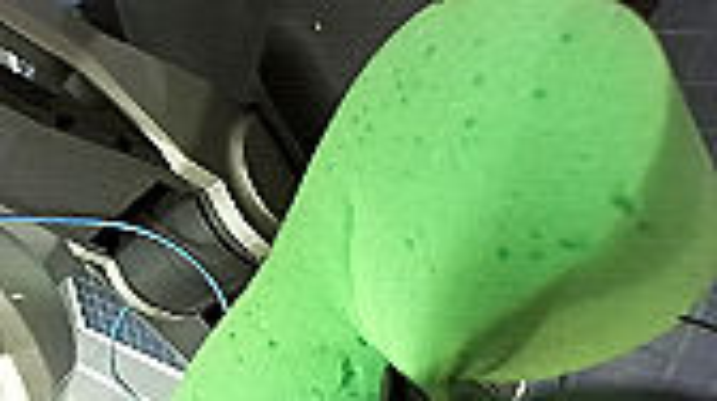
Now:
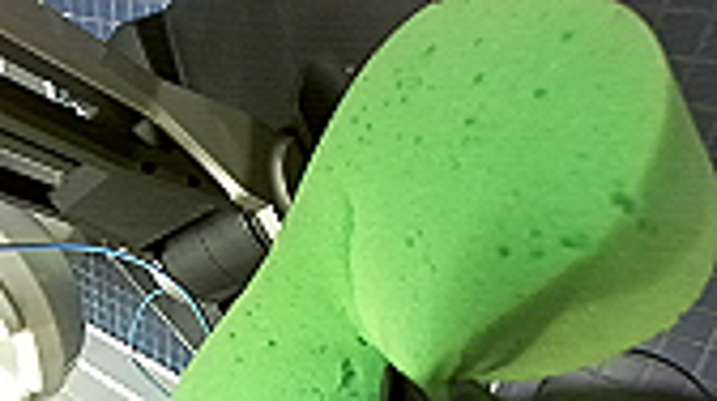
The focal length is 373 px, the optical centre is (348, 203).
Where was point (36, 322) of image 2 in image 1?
[15, 347]
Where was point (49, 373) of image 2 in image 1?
[35, 395]
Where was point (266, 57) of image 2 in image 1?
[223, 23]
